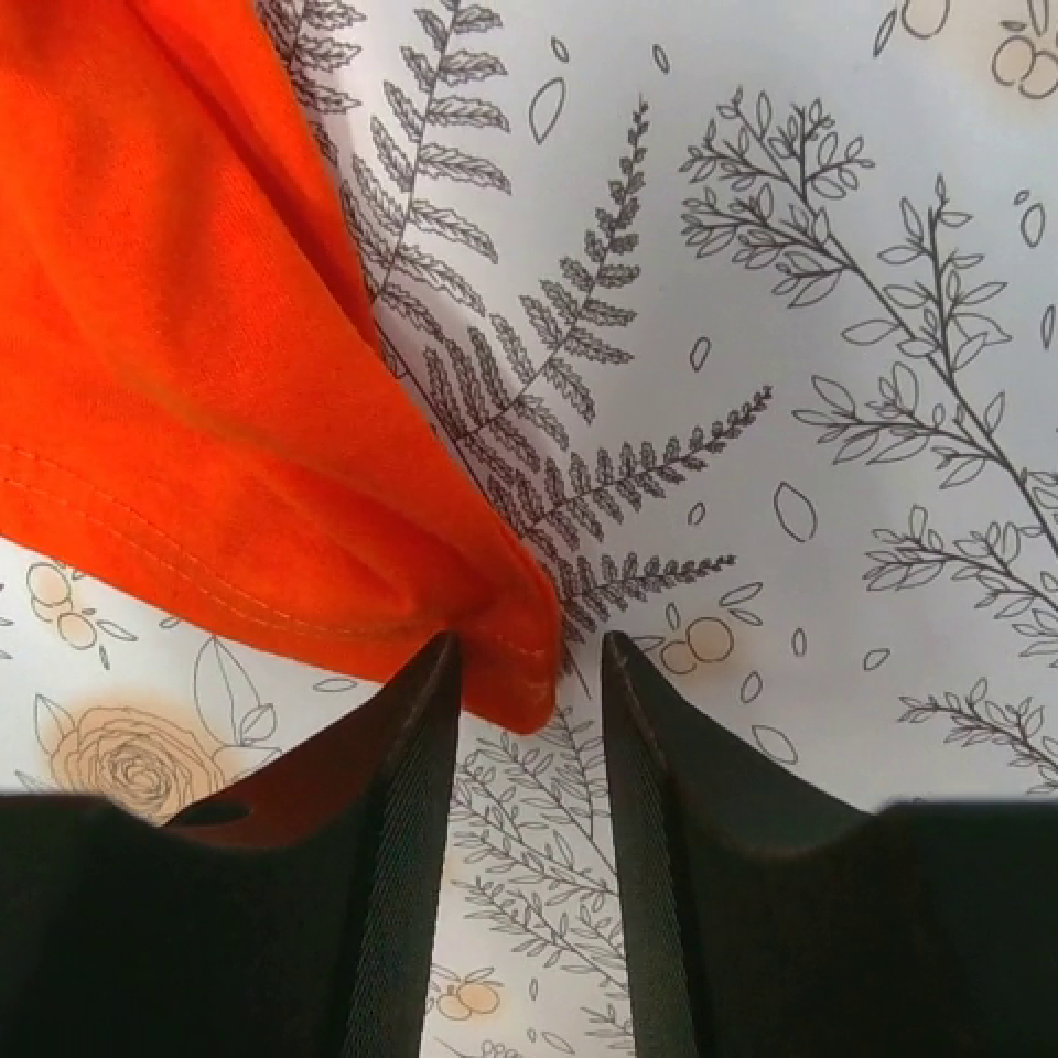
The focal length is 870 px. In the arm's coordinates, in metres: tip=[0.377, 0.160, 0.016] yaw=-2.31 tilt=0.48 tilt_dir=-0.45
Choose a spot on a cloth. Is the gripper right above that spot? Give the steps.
Cloth: at (102, 331)
Spot straight below the gripper: (529, 645)
Offset right in the image ≈ -0.062 m
Offset up in the image ≈ 0.055 m
Image right, in the arm's axes = (cos(yaw), sin(yaw)) = (cos(-2.31), sin(-2.31)) = (-0.674, -0.739)
Image up, in the arm's axes = (-sin(yaw), cos(yaw)) = (0.739, -0.674)
Move = offset right × image right + offset up × image up = -0.062 × (-0.674, -0.739) + 0.055 × (0.739, -0.674) = (0.082, 0.009) m
Target = tip + move = (0.377, 0.160) + (0.082, 0.009) = (0.459, 0.169) m
Length of the move = √(0.082² + 0.009²) = 0.082 m
Lined up (within 0.02 m)? 0.082 ≥ 0.02, so no
